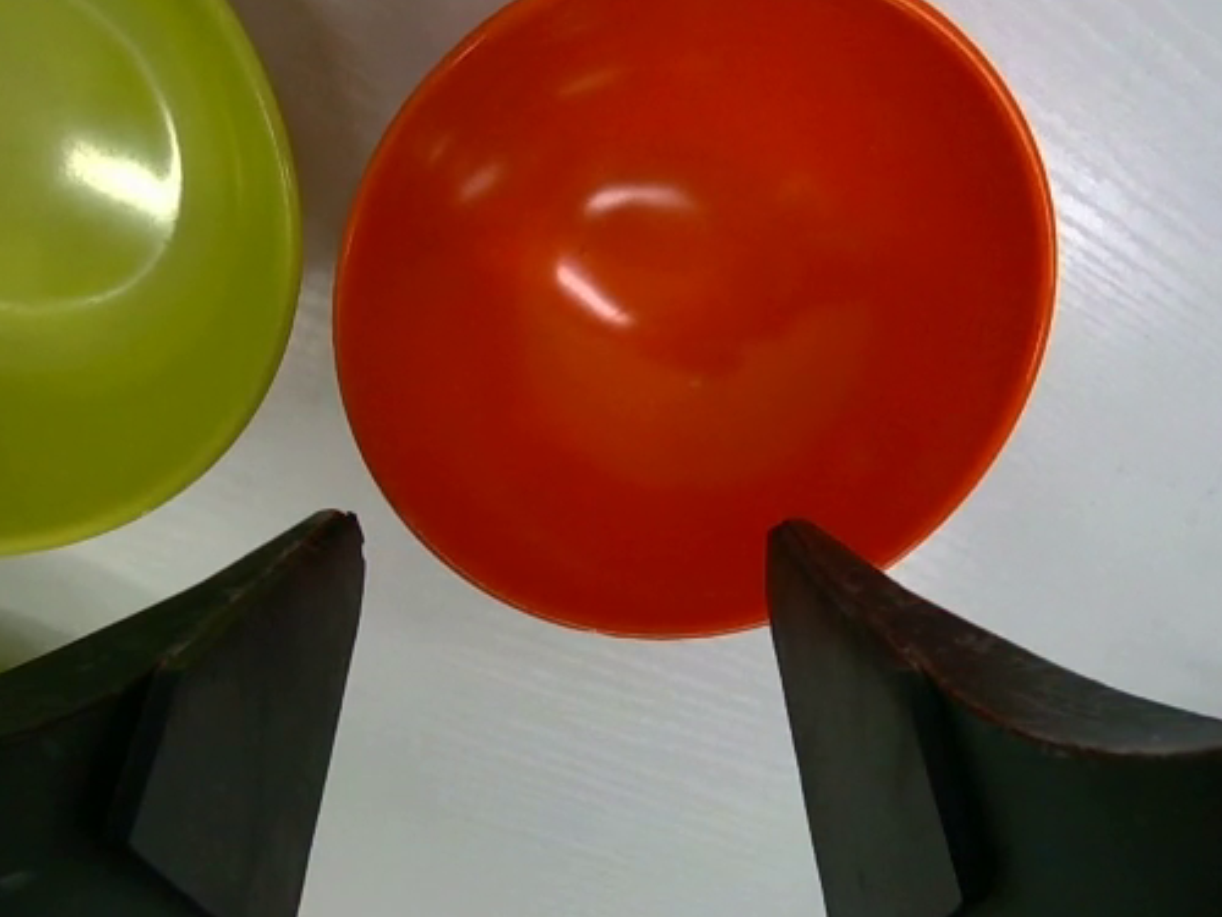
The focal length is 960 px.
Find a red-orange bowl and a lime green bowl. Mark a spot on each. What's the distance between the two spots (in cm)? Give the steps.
Red-orange bowl: at (702, 265), depth ≈ 18.9 cm
Lime green bowl: at (54, 194), depth ≈ 17.2 cm
Offset in the image plane ≈ 11.9 cm
Depth offset = 18.9 − 17.2 = 1.7 cm
Total distance = √(offset in the image plane² + depth offset²) = √(11.9² + 1.7²) = 12.0 cm
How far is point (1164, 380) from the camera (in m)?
0.221
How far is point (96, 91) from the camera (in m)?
0.165
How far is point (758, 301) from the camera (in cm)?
19.0
